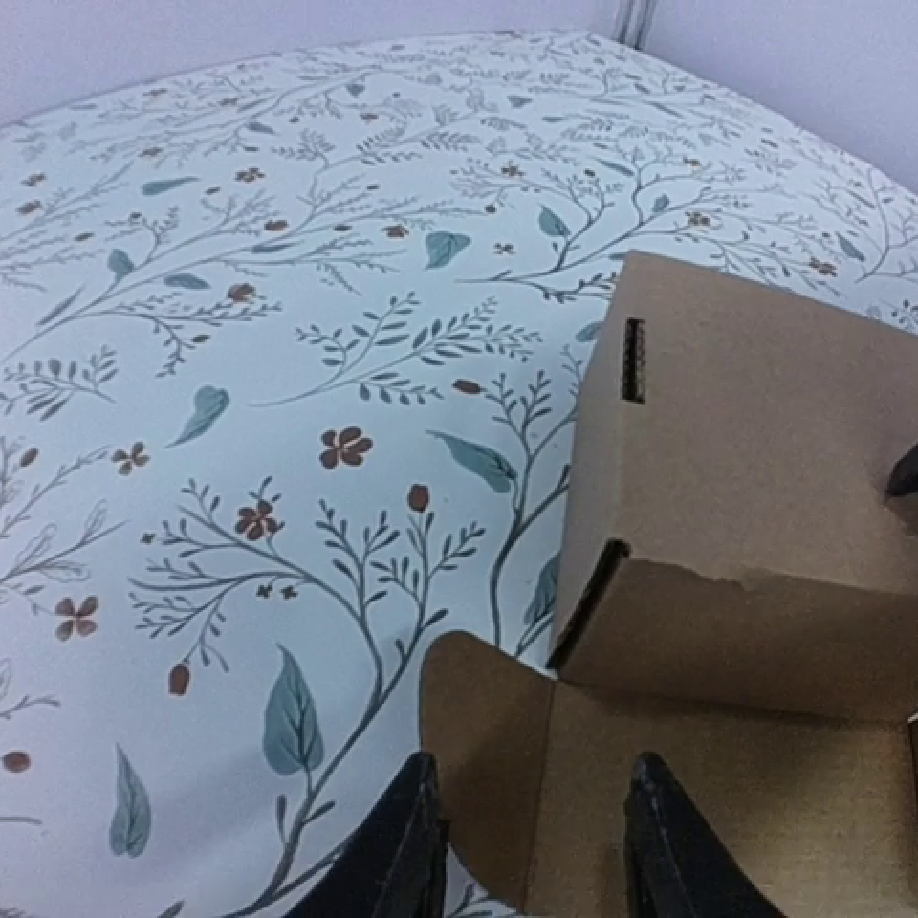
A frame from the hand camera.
<question>Between saying the flowered table cloth near x=264, y=310 is on the photo's right and saying it is on the photo's left, which is the mistake, the second or the first?
A) the first
B) the second</question>
<answer>A</answer>
<question>Which side border of the image, left or right, has less space between it and the flowered table cloth near x=264, y=310?
A) right
B) left</question>
<answer>B</answer>
